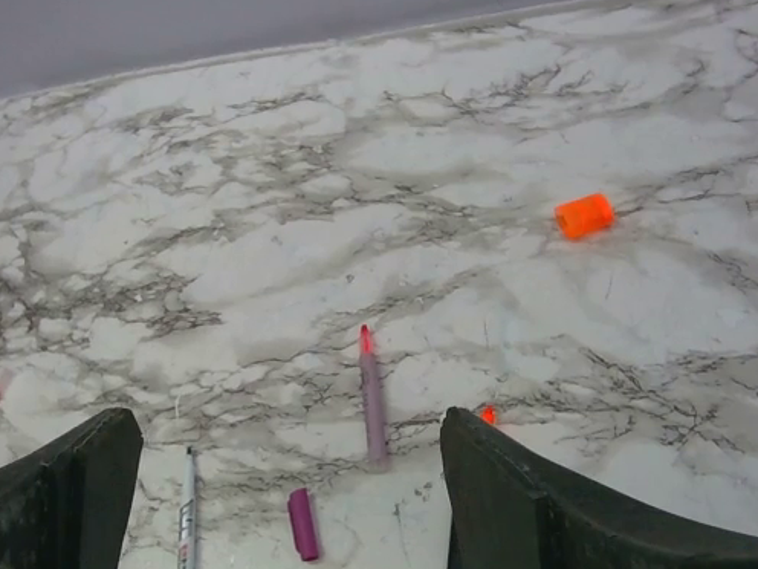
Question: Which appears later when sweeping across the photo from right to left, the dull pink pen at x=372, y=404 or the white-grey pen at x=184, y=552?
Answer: the white-grey pen

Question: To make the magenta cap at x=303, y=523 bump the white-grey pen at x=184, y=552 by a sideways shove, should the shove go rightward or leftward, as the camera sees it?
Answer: leftward

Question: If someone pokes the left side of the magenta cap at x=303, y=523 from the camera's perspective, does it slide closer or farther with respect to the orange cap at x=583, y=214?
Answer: closer

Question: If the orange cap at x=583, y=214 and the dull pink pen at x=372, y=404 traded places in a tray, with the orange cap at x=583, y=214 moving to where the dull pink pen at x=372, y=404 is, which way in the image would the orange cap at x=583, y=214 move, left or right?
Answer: left

